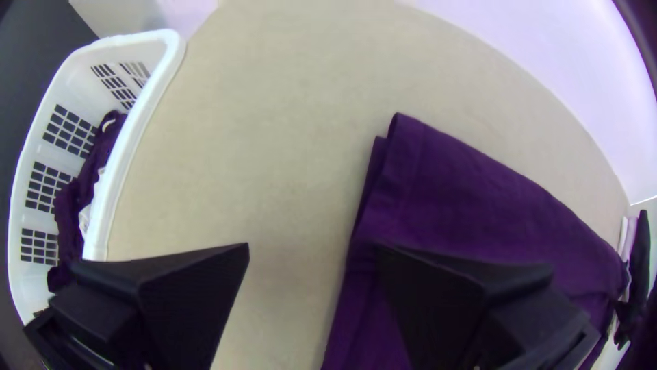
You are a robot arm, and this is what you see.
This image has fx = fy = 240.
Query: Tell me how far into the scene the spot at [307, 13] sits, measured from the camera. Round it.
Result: 19 centimetres
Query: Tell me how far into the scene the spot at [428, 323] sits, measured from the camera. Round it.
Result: 6 centimetres
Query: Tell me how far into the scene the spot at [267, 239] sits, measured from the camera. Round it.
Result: 15 centimetres
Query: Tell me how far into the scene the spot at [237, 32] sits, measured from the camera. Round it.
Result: 19 centimetres
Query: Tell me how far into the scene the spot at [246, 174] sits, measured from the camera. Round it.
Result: 16 centimetres
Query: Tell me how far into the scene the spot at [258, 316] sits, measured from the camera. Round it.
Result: 14 centimetres
